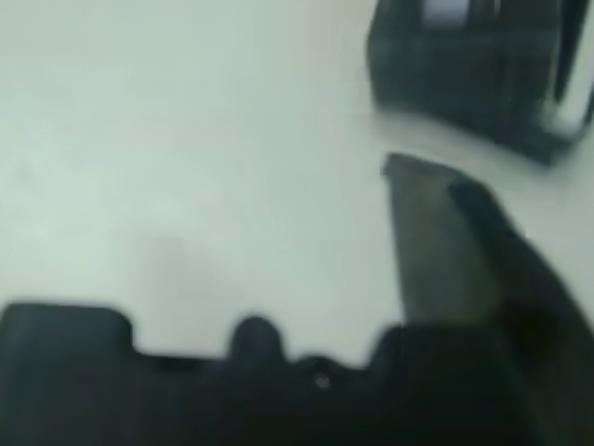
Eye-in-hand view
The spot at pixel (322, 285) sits 182 mm from the camera.
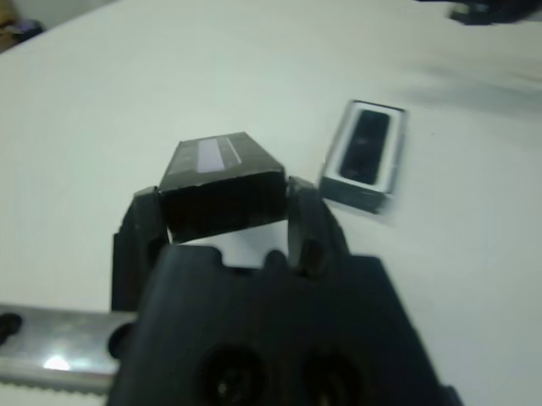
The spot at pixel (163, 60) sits 331 mm from the camera.
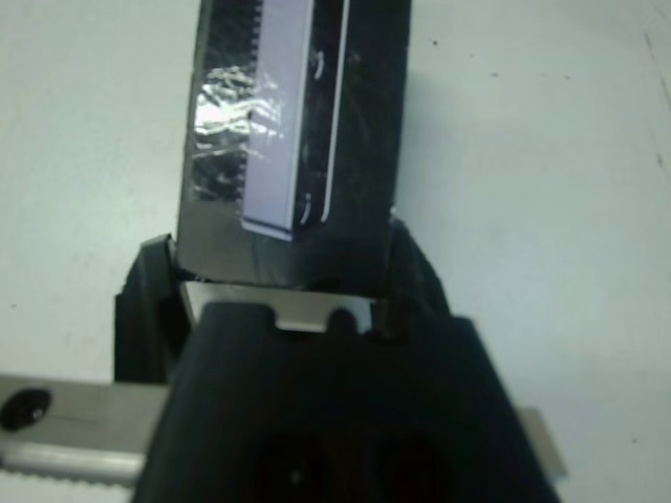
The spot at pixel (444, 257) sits 117 mm from the camera.
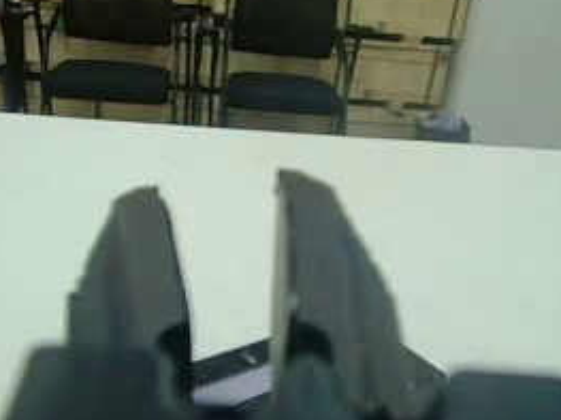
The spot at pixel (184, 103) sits 2659 mm from the camera.
